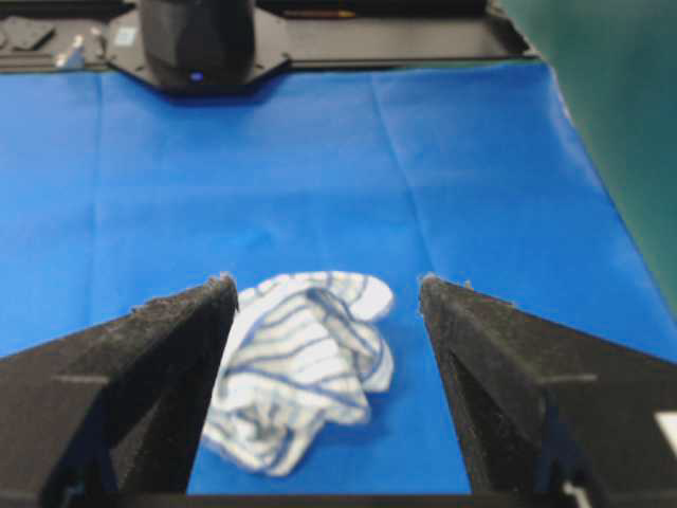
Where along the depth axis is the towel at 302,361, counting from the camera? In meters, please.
0.448 m.
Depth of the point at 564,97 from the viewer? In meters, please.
0.791 m.
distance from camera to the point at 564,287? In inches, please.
22.9 in.
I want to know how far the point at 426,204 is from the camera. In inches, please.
25.3 in.
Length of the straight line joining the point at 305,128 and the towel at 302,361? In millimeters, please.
332 mm.
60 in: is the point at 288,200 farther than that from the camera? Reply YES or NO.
NO.
